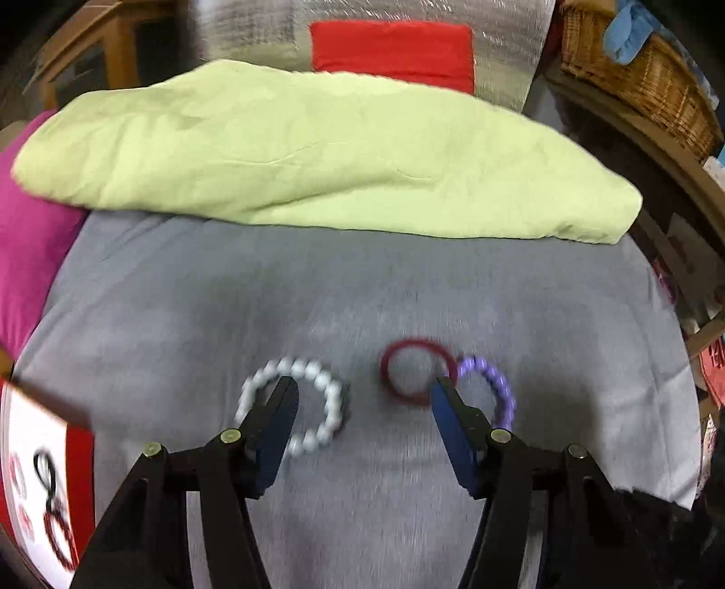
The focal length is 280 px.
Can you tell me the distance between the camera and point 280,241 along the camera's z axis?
23.7 cm

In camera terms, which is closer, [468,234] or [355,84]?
[468,234]

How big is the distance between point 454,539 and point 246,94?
44.0 centimetres

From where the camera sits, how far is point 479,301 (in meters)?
0.216

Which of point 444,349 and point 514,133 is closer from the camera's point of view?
point 444,349

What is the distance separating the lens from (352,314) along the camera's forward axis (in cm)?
20.1

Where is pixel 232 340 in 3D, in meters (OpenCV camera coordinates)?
(-0.092, 0.021, 0.183)

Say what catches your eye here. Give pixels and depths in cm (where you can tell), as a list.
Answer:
- purple bead bracelet [503, 384]
- grey blanket [181, 294]: 19.9 cm
- white bead bracelet [317, 376]
- pink cushion [26, 254]
- dark red bangle [398, 348]
- pale green quilt [317, 150]: 20.5 cm

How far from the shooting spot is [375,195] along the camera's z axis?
239 millimetres

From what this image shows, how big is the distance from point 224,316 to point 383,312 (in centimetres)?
12.0

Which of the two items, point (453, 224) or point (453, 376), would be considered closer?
point (453, 376)

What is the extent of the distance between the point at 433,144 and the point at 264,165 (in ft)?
0.533

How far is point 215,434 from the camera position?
0.485ft

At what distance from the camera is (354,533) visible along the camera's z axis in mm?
122

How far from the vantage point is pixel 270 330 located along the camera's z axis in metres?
0.190

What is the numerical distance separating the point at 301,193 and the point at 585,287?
317mm

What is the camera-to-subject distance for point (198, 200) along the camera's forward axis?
0.207 metres

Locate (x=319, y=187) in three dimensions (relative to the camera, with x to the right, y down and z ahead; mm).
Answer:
(-37, -107, 223)
